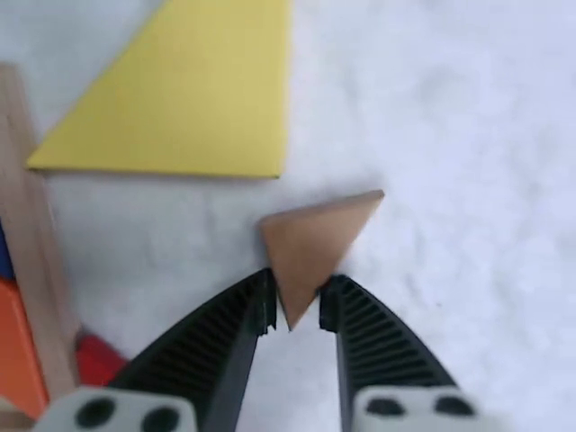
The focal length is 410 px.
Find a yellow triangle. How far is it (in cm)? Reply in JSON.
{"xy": [193, 95], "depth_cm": 9.9}
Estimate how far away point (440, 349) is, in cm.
12.4
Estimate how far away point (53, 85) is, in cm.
10.6
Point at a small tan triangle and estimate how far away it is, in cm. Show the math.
Location: (317, 236)
Edges: (272, 214), (339, 261)
Size in the image = sqrt((339 - 272)**2 + (261 - 214)**2) = 82 px
Real size ~ 2.2 cm
Depth = focal length * real size / size in the image = 410 * 2.2 / 82 = 11.0 cm
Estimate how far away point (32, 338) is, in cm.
12.1
